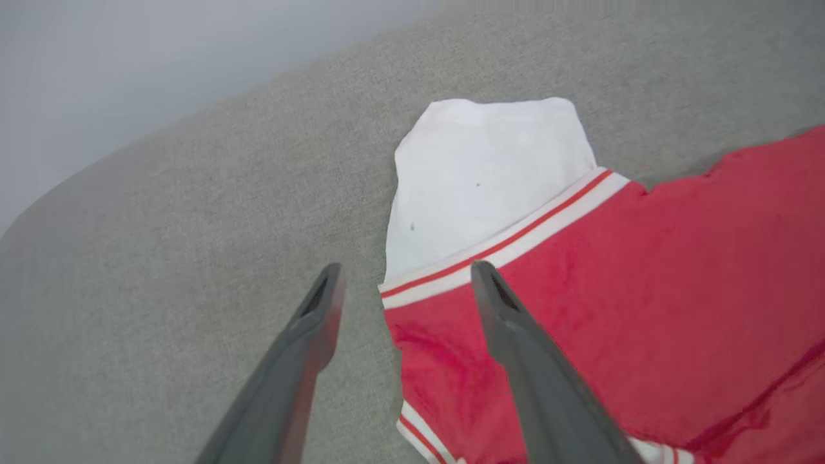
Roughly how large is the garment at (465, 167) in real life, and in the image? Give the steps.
True size ≈ 15.2 cm
Edge pixels: (393, 202), (577, 115)
Apparent size = sqrt((577 - 393)^2 + (202 - 115)^2) = 204 px
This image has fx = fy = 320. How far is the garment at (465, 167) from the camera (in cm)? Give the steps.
Distance = focal length * true size / apparent size = 320 * 15.2 / 204 = 23.8 cm
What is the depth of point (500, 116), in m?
0.237
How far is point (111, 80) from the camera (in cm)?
34.4
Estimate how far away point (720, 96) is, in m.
0.236
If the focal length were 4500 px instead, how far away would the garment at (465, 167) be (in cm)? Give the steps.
Distance = focal length * true size / apparent size = 4500 * 15.2 / 204 = 335.3 cm
